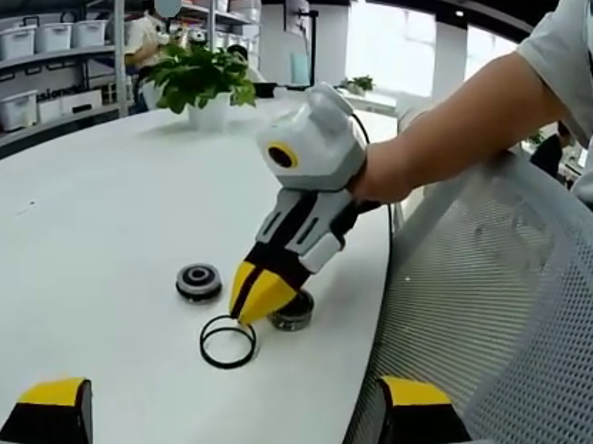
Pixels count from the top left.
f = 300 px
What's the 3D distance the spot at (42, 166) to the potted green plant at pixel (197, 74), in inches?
20.8 inches

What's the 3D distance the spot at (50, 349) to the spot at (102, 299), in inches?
3.0 inches

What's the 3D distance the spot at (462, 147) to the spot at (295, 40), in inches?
203.8 inches

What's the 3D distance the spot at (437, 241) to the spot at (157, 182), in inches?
18.6 inches

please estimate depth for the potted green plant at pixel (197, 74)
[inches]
31.8 inches

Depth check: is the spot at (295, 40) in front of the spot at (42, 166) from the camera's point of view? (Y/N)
N

